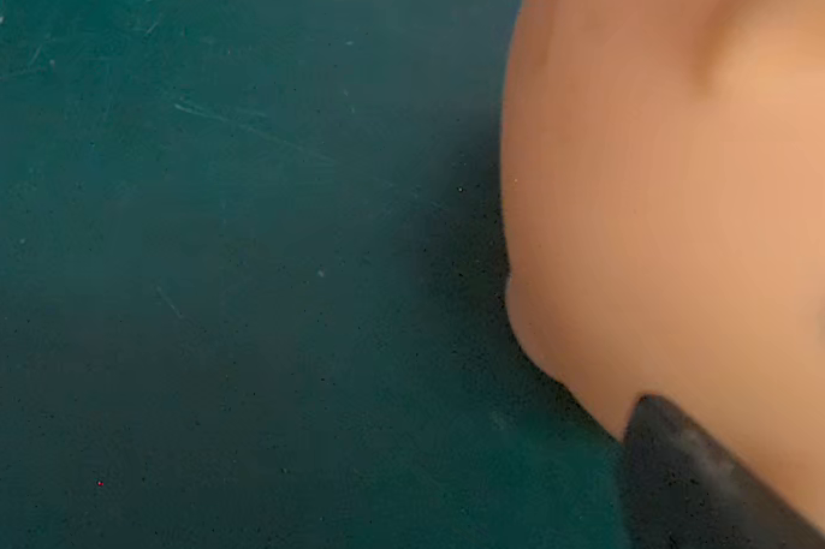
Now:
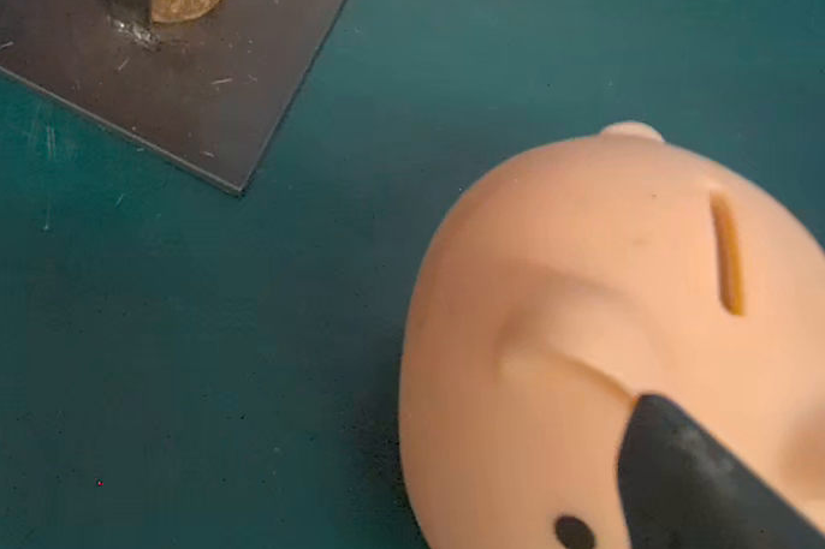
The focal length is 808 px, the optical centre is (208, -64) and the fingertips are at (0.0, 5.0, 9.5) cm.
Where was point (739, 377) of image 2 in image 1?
out of view
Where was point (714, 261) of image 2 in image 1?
out of view
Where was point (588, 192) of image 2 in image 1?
out of view
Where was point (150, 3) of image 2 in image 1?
out of view
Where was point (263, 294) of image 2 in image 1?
[293, 85]
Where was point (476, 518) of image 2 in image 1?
[663, 326]
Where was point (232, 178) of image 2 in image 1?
out of view
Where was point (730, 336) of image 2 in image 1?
out of view
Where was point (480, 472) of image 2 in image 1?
[674, 250]
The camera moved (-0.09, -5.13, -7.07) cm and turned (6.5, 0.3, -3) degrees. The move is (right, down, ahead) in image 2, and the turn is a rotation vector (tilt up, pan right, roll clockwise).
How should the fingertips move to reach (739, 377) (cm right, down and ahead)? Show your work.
Match in image 1: out of view, so can't triangulate
Estimated depth ≈ 14.5 cm
Right of the camera ≈ 9.6 cm
Down from the camera ≈ 7.4 cm
From the fingertips = (right, down, depth) - fingertips = (9.6, 7.4, 14.5) - (0.0, 5.0, 9.5) = (9.6, 2.4, 5.0) cm
Is that point where the fingertips would close? no
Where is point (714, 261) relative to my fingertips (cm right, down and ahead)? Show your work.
Match in image 1: out of view, so can't triangulate
Estimated depth ≈ 16.0 cm
Right of the camera ≈ 10.1 cm
Down from the camera ≈ 6.0 cm
From the fingertips = (right, down, depth) - fingertips = (10.1, 6.0, 16.0) - (0.0, 5.0, 9.5) = (10.1, 1.0, 6.5) cm
Is that point where the fingertips would close? no
